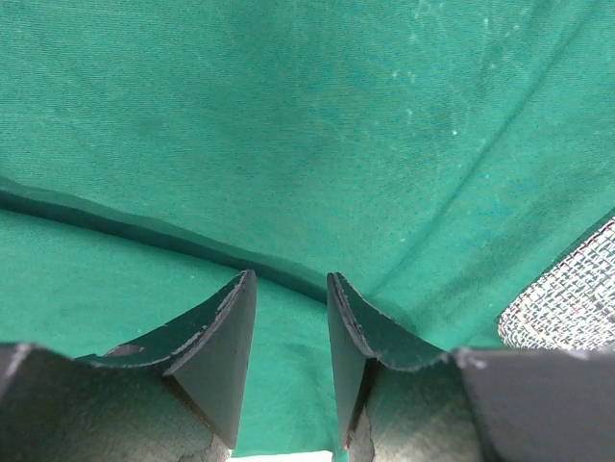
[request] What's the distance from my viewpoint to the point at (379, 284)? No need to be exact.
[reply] 24 cm
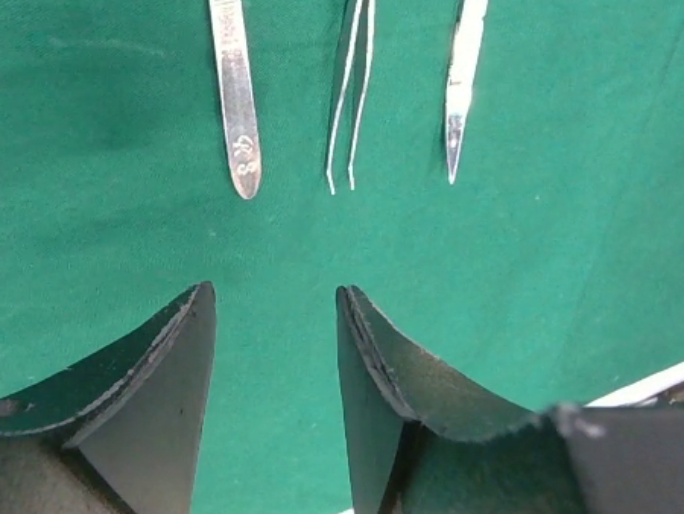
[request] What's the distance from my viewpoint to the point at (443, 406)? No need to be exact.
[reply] 8 cm
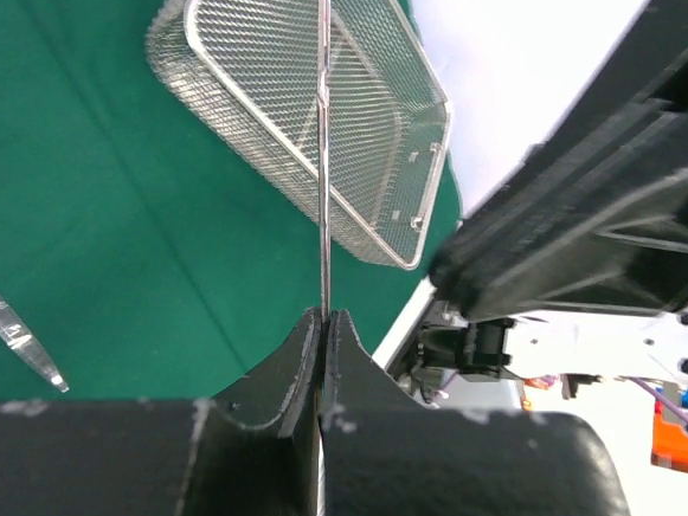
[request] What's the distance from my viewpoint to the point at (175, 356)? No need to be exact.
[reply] 36 cm
